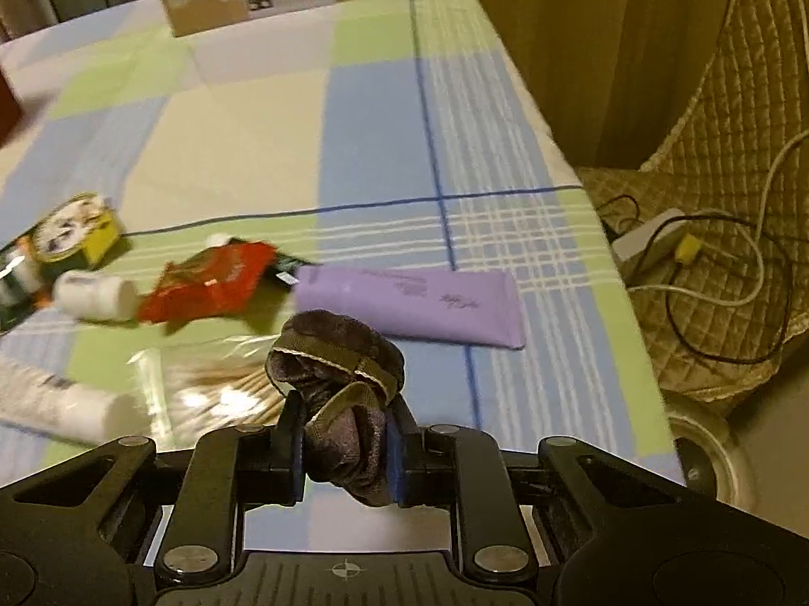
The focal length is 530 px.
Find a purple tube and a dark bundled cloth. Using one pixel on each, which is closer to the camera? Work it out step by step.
Purple tube: at (474, 308), depth: about 24.1 cm
Dark bundled cloth: at (340, 366), depth: about 11.6 cm
Comparison: 11.6 < 24.1
Closer: dark bundled cloth
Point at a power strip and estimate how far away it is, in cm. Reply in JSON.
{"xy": [628, 247], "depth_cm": 55.0}
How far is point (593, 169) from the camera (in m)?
0.726
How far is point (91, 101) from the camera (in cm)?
44.7
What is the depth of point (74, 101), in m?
0.458
